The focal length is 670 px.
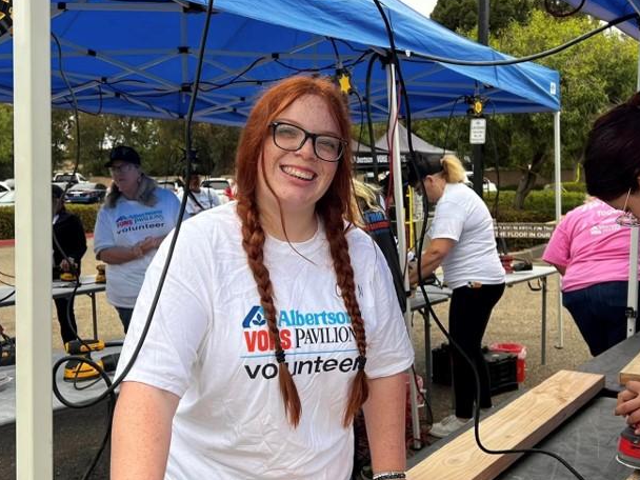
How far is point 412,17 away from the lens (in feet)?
15.4

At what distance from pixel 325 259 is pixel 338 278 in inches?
2.2

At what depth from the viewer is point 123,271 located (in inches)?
208

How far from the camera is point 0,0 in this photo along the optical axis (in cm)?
311

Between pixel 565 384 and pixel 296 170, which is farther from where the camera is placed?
pixel 565 384

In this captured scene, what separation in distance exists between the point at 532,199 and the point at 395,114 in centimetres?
1855

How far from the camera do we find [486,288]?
4.87 meters

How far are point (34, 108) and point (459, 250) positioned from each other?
169 inches

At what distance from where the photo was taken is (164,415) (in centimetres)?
117

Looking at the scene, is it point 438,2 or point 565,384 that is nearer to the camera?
point 565,384

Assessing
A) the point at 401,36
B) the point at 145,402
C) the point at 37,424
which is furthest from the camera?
the point at 401,36

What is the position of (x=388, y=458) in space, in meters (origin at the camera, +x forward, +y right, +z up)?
(1.51, 0.15, -0.49)

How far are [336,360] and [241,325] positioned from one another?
23cm

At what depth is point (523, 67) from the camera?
6615 mm

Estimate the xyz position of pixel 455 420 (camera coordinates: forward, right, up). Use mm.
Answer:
(5096, 1026, -1368)

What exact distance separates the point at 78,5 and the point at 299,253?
3596 millimetres

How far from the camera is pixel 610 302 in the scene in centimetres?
407

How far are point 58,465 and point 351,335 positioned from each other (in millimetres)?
3595

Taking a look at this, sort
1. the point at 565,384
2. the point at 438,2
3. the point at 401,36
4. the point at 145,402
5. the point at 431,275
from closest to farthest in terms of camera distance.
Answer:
the point at 145,402 < the point at 565,384 < the point at 401,36 < the point at 431,275 < the point at 438,2

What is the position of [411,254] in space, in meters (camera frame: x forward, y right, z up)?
(5.97, 0.81, -0.13)

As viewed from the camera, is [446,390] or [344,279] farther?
[446,390]

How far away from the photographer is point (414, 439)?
439 centimetres

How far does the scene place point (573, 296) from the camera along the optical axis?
14.0 ft
